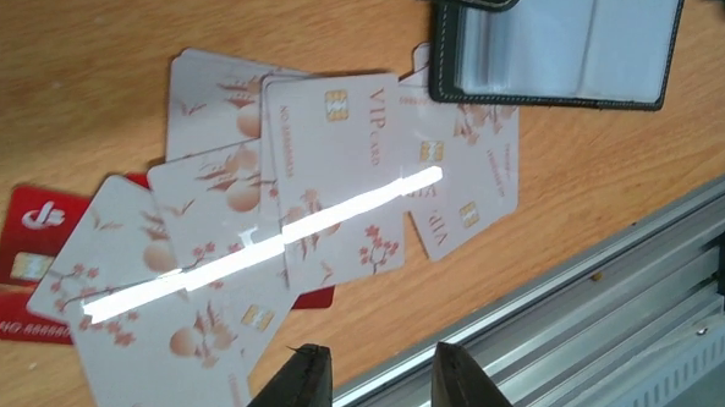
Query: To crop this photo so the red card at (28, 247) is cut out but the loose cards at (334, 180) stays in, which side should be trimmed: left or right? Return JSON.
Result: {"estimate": "left"}
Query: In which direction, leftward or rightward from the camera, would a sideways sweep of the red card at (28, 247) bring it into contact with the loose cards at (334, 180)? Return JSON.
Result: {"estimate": "rightward"}
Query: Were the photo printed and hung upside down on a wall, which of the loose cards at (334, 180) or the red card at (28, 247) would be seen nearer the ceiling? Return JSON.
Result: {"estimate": "the red card"}
